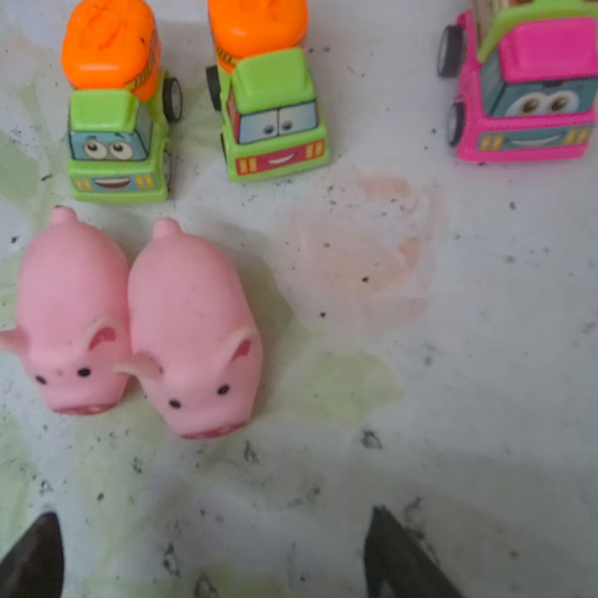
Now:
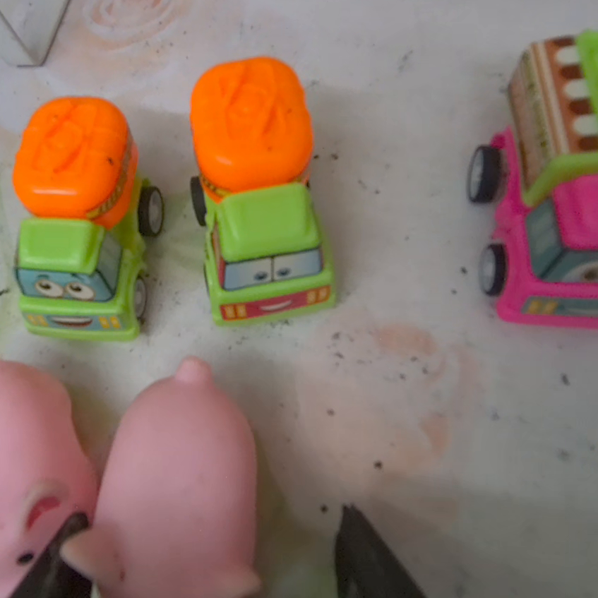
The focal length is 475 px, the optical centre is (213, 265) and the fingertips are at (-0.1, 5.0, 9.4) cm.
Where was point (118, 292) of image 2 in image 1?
[151, 155]
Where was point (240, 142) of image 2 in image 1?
[250, 16]
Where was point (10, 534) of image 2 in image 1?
[76, 350]
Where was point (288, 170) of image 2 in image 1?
[290, 37]
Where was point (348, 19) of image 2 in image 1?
out of view
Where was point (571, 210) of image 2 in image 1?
[511, 53]
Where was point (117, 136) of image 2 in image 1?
[147, 22]
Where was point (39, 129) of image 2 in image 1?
[81, 18]
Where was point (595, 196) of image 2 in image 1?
[528, 40]
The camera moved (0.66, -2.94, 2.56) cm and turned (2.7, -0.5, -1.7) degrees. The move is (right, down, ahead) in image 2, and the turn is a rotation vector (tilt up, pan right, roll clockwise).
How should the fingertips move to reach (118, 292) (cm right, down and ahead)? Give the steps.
Match in image 1: (151, 155)
Lens distortion: small
Corrected for the turn = (151, 155) rotated by (-2.7, 0.5, 1.7) degrees = (159, 177)
Disparity in y = 177 - 292 = -115 px
Pixels from centre = 177 - 265 = -88 px
Depth = (focal length * move down - pixels from centre * move ahead) / disparity = (475 * (-2.94) - (-88) * 2.56) / (-115) = (-1396.5 - (-225.28)) / (-115) = -1171.22 / (-115) = 10.2 cm
Right of the camera = (x - centre x) * depth / focal length = (118 - 213) * 10.2 / 475 = -2.0 cm
Down from the camera = (y - centre y) * depth / focal length = (292 - 265) * 10.2 / 475 = 0.6 cm
From the fingertips = (right, down, depth) - fingertips = (-2.0, 0.6, 10.2) - (-0.1, 5.0, 9.4) = (-1.9, -4.4, 0.8) cm
Between the fingers? no
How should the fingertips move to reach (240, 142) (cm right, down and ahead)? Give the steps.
Match in image 1: (250, 16)
Lens distortion: small, but non-square pixels can throw off triangulation
Depth ≈ 9.5 cm
Right of the camera ≈ 0.5 cm
Down from the camera ≈ -2.3 cm
From the fingertips = (right, down, depth) - fingertips = (0.5, -2.3, 9.5) - (-0.1, 5.0, 9.4) = (0.6, -7.3, 0.1) cm
Between the fingers? no
